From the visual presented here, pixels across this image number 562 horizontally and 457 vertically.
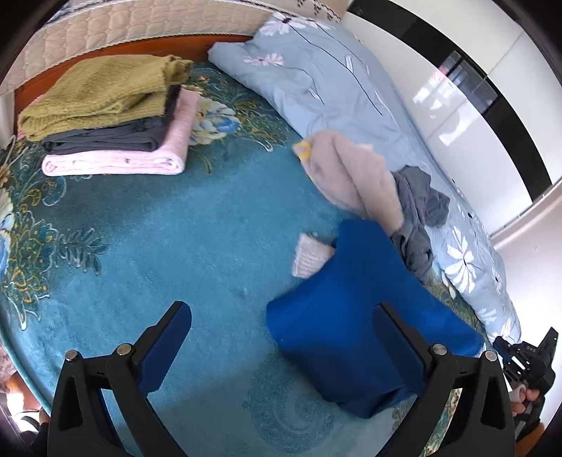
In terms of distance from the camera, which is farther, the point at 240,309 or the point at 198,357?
the point at 240,309

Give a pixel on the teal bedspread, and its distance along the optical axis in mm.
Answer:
(168,245), 266 mm

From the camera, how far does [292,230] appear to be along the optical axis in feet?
1.187

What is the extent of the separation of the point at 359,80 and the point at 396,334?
2.608 ft

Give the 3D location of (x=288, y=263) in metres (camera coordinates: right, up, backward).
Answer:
(0.012, -0.034, -0.329)

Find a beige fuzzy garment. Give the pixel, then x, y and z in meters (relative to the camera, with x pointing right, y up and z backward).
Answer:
(355, 175), at (0.137, 0.120, -0.363)

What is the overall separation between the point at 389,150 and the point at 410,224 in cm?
39.3

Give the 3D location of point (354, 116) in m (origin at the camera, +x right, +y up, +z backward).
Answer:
(0.245, 0.415, -0.599)

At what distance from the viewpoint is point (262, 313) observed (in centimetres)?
27.8

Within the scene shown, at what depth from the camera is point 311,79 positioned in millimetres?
535

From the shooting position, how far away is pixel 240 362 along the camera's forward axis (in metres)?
0.234

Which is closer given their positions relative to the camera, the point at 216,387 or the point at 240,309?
the point at 216,387

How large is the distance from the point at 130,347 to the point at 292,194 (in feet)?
1.229

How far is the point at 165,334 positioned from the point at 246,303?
20.0 cm

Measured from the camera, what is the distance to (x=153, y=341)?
7.0 centimetres

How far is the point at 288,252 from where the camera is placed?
339mm

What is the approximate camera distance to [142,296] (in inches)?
8.67

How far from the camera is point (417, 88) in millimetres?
981

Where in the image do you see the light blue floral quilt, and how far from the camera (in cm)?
(326, 73), 54.7 cm

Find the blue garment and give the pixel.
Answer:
(355, 303)

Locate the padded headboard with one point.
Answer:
[139,24]

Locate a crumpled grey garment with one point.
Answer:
[418,214]

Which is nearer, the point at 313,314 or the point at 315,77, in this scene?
the point at 313,314
